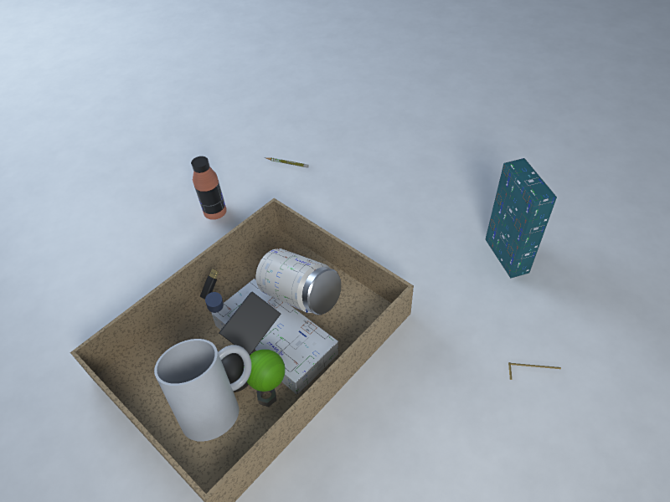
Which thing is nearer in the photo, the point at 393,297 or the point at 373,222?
the point at 393,297

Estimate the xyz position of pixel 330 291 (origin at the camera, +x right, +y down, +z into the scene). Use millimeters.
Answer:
(-7, 59, 777)

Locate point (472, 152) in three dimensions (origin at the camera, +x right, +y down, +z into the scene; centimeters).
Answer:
(28.3, -20.2, 110.7)

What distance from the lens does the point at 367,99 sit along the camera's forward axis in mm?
1247

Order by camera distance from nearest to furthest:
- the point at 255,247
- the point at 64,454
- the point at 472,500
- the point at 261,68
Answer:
the point at 472,500 → the point at 64,454 → the point at 255,247 → the point at 261,68

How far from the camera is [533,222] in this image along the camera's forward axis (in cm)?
79.5

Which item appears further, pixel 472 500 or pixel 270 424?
pixel 270 424

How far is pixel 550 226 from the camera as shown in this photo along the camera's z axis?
3.166ft

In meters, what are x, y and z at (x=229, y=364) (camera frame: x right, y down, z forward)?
(-0.147, 0.158, 0.750)

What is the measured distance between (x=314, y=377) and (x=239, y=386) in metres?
0.13

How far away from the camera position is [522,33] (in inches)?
55.38

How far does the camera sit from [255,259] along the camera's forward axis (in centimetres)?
94.5

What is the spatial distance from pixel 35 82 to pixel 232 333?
103.9cm

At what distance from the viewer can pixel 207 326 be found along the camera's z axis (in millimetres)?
859

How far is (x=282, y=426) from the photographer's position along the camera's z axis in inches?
26.94

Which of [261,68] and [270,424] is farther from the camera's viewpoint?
[261,68]

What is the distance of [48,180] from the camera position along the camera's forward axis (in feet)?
3.67

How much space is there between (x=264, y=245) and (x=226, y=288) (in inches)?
4.27

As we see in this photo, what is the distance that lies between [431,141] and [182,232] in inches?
21.30

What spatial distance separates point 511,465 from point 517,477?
0.01 meters

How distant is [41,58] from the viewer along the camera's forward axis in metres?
1.45

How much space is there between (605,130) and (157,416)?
3.352 feet

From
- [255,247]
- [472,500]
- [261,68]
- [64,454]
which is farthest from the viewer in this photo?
[261,68]
